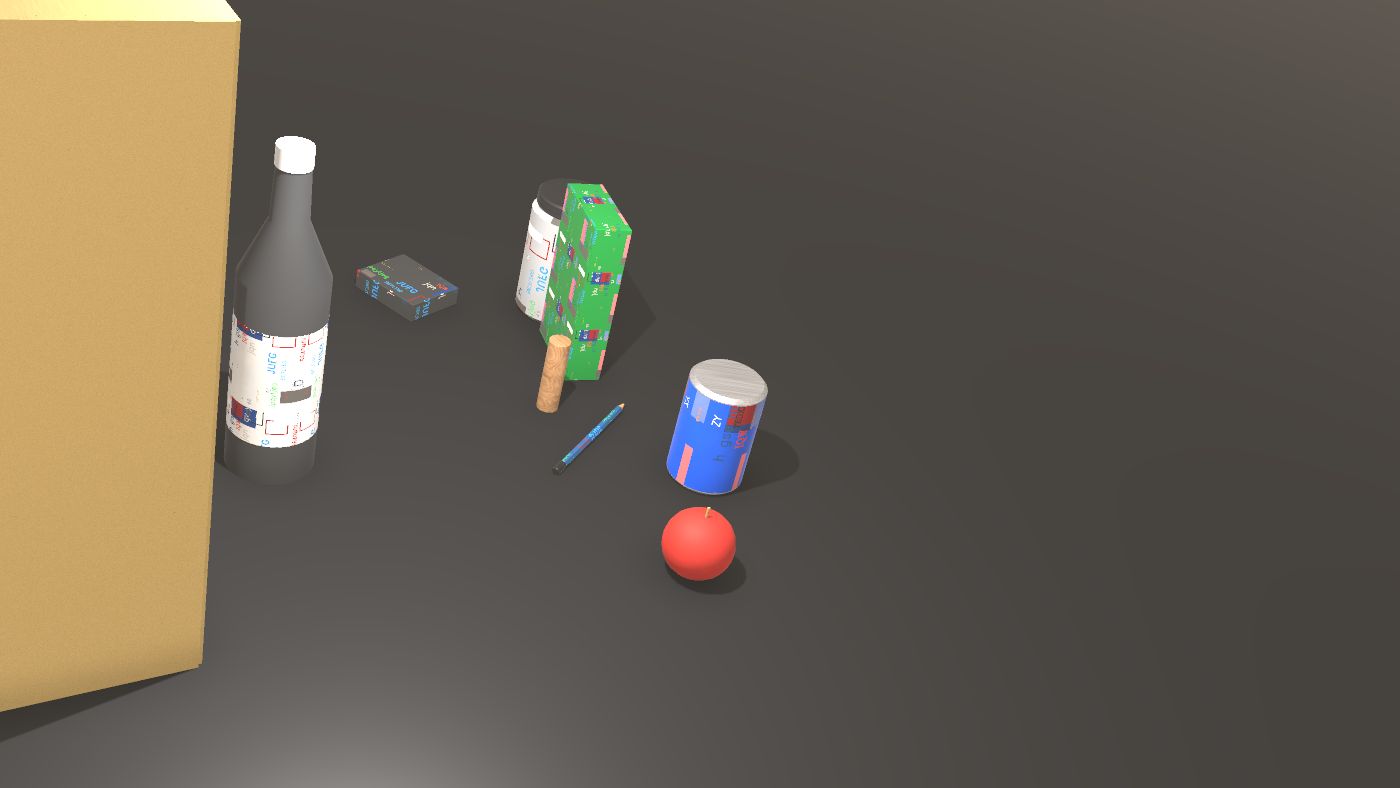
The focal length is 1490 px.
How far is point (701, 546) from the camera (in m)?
1.257
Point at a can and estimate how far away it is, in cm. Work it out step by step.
Pixel: (716, 426)
Edge pixels: (697, 492), (734, 361)
Apparent span = sqrt((734 - 697)^2 + (492 - 361)^2) = 136 px
Actual span: about 12.7 cm
Depth = focal length * actual span / apparent span = 1490 * 12.7 / 136 = 139.1 cm
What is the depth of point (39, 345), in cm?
87.4
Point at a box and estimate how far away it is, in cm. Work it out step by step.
Pixel: (406, 287)
Edge pixels: (371, 265), (441, 309)
Apparent span = sqrt((441 - 371)^2 + (309 - 265)^2) = 83 px
Actual span: about 9.0 cm
Depth = focal length * actual span / apparent span = 1490 * 9.0 / 83 = 161.6 cm
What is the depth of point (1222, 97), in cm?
283.4
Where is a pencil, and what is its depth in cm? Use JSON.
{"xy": [587, 440], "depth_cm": 141.9}
